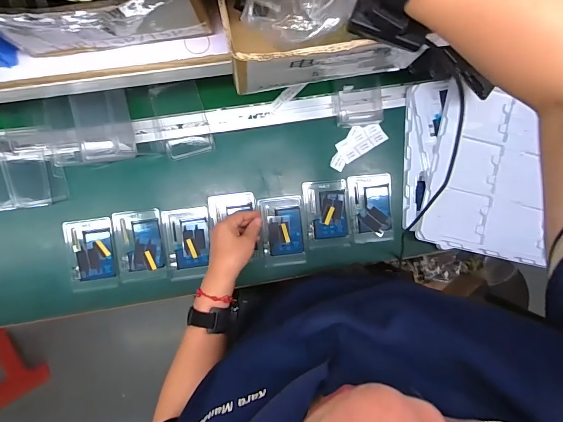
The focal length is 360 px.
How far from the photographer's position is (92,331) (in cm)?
156.8

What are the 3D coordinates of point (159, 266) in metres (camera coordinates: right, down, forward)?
(-0.225, 0.102, 0.658)

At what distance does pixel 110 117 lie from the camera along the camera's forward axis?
24.14 inches

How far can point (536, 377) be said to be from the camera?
7.95 inches

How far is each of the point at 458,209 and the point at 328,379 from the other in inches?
20.74

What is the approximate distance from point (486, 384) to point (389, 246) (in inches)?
19.19

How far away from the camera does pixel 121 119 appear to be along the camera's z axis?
0.62 metres

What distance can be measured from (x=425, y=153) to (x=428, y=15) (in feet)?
1.45

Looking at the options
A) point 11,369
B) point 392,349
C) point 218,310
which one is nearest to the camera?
point 392,349

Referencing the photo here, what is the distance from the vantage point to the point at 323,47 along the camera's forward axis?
1.125ft

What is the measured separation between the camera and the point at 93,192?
0.65 m

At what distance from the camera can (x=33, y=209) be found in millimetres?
625

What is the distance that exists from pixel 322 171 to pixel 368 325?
41.1 centimetres

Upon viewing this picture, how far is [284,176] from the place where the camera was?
2.240 feet

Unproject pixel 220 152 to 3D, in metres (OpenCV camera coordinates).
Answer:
(-0.115, -0.109, 0.668)

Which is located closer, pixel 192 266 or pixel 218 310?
pixel 218 310

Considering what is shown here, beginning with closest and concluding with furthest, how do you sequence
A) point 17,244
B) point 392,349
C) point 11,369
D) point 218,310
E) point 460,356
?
point 460,356, point 392,349, point 218,310, point 17,244, point 11,369

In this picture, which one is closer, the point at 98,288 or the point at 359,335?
the point at 359,335

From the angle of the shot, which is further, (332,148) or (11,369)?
(11,369)

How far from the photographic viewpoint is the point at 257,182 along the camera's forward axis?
680 mm

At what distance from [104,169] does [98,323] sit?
1189 mm

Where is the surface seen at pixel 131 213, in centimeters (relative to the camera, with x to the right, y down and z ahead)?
(-27.8, 0.4, 65.7)

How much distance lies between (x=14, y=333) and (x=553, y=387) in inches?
61.07
